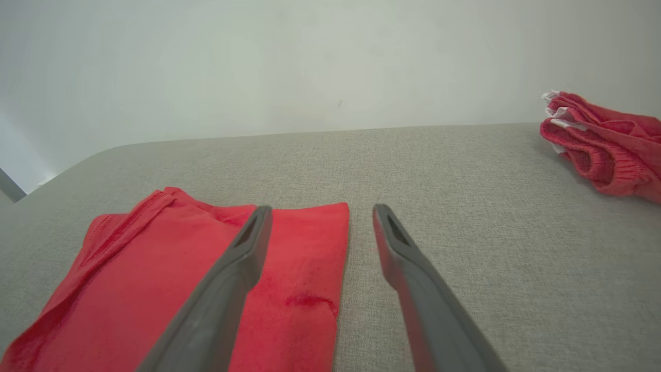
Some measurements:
what is distance between the garment at [181, 279] and pixel [140, 214]
Report lengths in inches. Round it. Number only. -> 4
How far back from pixel [536, 332] is pixel [141, 82] along the optical axis in inches? Round it. Number only. -> 18
Of pixel [494, 156] and the garment at [181, 279], which is a longer way from the camera? -> pixel [494, 156]
Pixel [415, 139] vs pixel [140, 214]: is the first one nearer the camera? Yes or no? -> no
Taking depth into account, what's the distance between pixel [536, 332] and pixel [494, 156] in inches? Round it. Number only. -> 8
